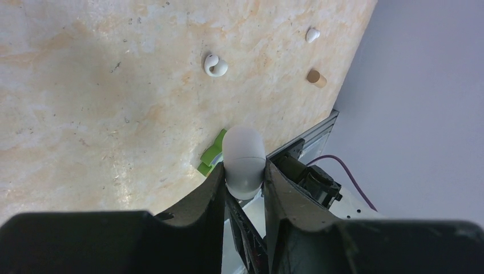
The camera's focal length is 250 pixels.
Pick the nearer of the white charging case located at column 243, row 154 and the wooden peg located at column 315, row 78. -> white charging case
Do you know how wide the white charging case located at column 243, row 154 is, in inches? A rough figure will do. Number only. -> 1
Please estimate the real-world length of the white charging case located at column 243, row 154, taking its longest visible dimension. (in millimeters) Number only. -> 44
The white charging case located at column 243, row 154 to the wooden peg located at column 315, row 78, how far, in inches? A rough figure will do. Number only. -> 15
